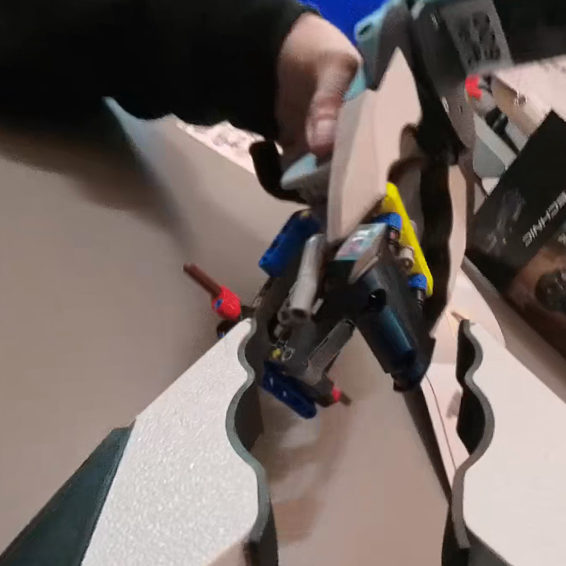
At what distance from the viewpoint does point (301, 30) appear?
27.2cm

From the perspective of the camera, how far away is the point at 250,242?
353 mm

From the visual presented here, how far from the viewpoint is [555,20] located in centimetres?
21.9

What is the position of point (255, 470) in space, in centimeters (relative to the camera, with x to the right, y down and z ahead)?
(-0.4, 3.3, 7.9)

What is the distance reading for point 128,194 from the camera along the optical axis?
34.6 cm

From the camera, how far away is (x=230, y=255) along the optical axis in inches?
13.28

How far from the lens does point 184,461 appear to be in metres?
0.08

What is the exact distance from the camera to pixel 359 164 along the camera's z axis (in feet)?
0.58

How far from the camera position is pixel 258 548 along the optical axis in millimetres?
67

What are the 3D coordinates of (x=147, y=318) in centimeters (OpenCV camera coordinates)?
(-7.2, 2.4, 27.7)

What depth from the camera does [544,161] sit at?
37.0 centimetres

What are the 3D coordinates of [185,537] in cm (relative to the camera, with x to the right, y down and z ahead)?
(-1.4, 3.8, 6.7)
